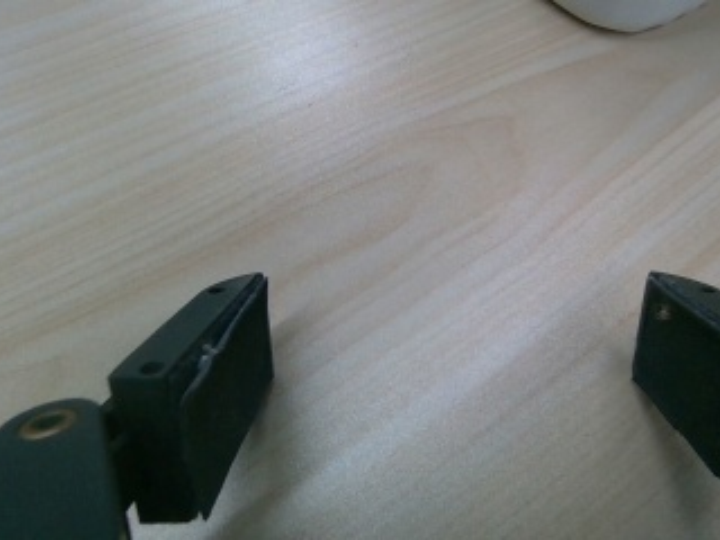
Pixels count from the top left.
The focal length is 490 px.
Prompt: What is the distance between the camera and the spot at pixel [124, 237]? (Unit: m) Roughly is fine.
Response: 0.13 m.

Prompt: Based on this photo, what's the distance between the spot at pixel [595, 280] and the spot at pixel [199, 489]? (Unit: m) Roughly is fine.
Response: 0.09 m.

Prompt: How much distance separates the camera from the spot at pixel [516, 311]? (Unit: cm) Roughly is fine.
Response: 11 cm.

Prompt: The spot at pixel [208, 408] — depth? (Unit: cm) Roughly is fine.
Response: 7 cm.

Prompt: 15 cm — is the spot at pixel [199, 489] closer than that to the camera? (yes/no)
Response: Yes.

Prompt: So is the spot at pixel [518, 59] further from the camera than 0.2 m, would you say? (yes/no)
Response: No.

